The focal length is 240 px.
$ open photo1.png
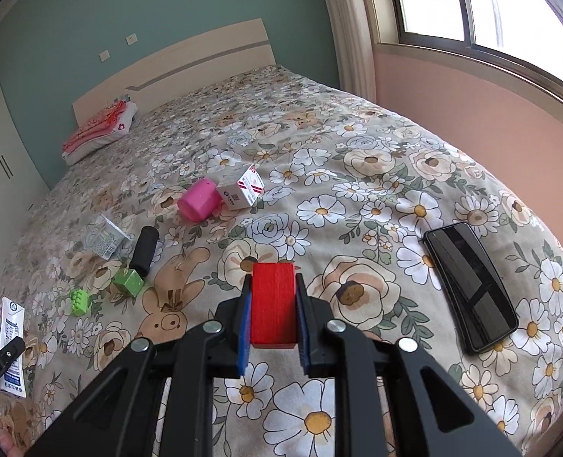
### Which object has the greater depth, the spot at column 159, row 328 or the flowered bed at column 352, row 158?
The flowered bed at column 352, row 158.

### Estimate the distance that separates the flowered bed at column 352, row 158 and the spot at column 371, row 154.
Roughly 3.6 cm.

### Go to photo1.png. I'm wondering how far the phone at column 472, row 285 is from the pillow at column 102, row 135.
Roughly 187.6 cm.

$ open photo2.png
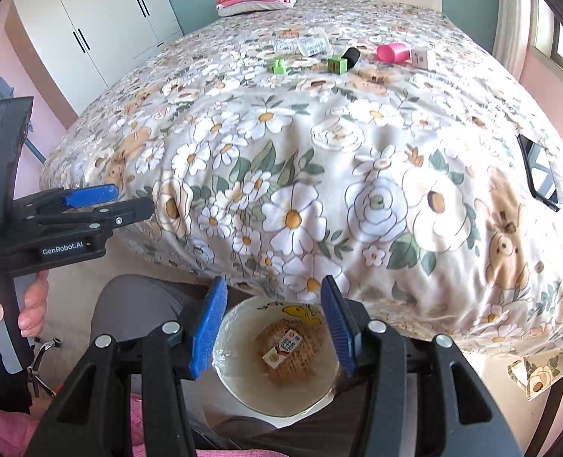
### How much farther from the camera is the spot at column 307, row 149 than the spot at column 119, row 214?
Roughly 10.9 cm.

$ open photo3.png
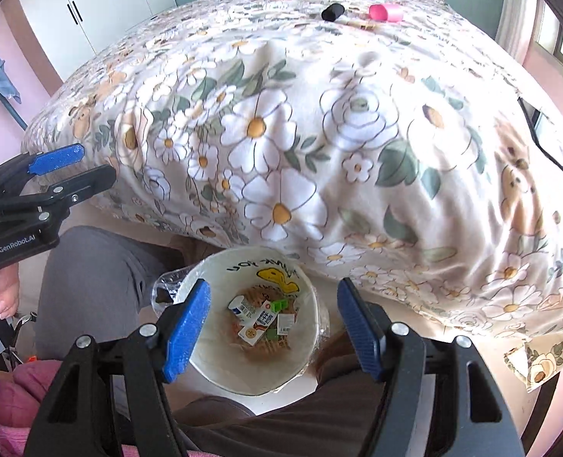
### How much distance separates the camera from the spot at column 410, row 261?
Roughly 19.1 cm.

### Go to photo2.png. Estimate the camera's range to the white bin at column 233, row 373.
Roughly 41.0 cm.

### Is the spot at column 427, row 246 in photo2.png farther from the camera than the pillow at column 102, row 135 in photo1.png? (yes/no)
No.

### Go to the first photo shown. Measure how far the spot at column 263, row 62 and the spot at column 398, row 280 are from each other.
Roughly 188.2 cm.

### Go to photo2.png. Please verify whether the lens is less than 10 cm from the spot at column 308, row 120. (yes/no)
No.

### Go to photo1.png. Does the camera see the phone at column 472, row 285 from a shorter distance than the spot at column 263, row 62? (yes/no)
Yes.

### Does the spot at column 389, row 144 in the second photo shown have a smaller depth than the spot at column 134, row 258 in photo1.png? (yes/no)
Yes.

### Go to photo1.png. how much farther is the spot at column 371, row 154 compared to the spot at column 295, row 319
Roughly 28.5 cm.

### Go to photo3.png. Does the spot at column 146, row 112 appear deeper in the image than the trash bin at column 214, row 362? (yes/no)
No.

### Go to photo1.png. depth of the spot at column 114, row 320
Roughly 24.2 cm.

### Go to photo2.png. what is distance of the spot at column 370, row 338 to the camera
Roughly 7.4 cm.

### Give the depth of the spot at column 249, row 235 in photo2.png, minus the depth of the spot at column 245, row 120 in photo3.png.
8.0 cm.

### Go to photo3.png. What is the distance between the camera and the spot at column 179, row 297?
Roughly 36.6 cm.

